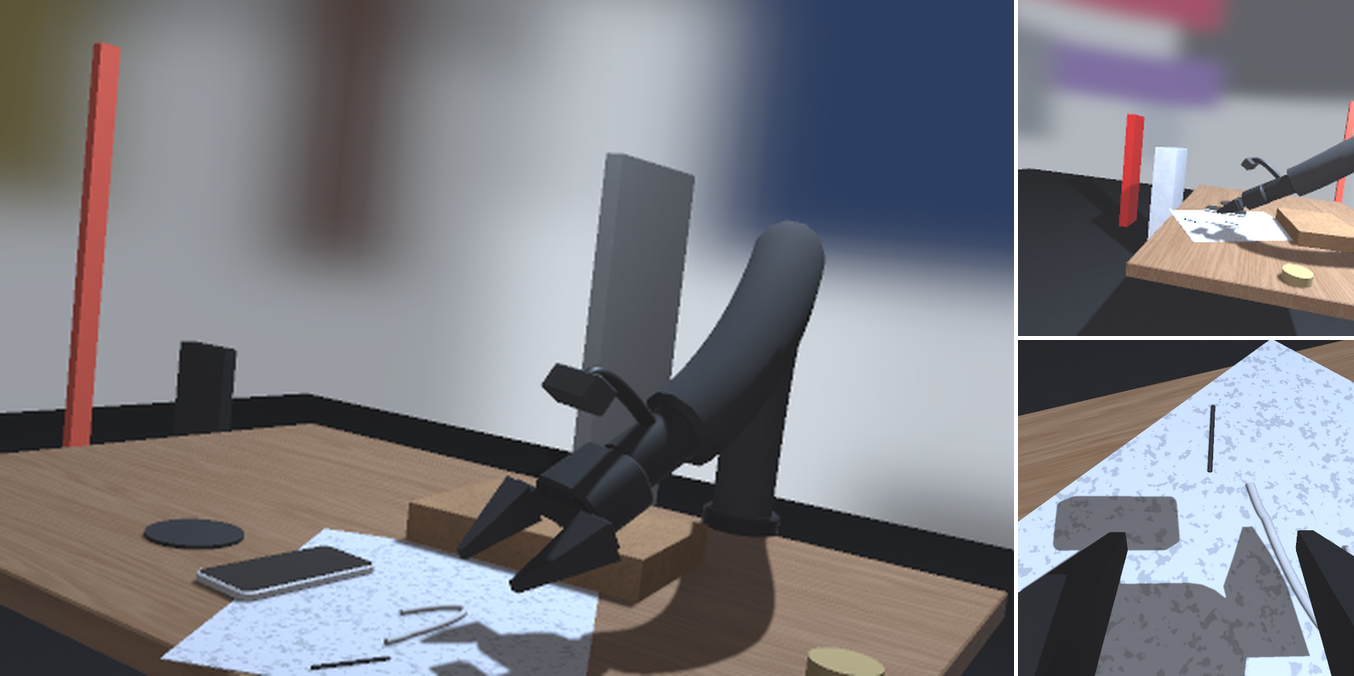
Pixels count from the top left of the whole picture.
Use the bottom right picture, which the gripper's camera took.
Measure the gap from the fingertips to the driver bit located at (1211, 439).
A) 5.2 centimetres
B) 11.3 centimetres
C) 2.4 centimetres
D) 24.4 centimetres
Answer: B
